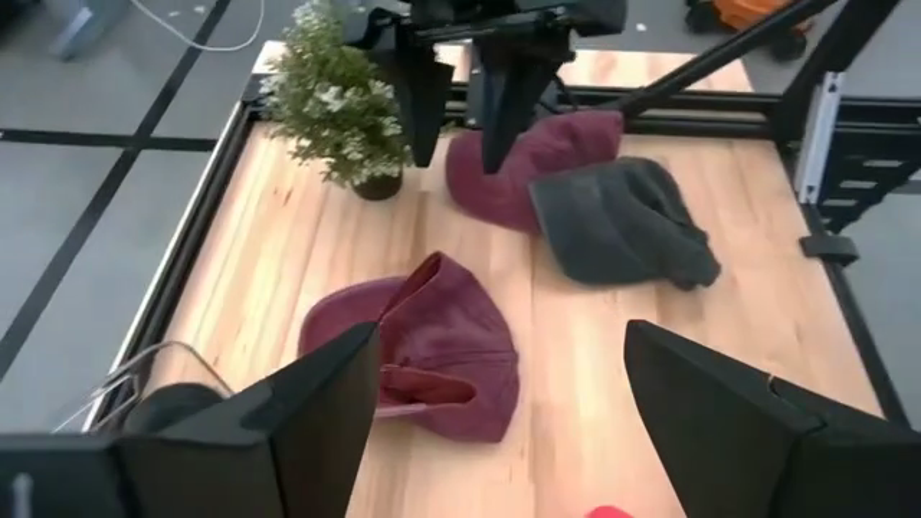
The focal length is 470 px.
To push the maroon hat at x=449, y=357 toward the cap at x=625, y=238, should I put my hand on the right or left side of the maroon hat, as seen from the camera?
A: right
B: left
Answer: B: left
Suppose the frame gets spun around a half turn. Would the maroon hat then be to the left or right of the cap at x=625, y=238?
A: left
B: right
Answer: B: right
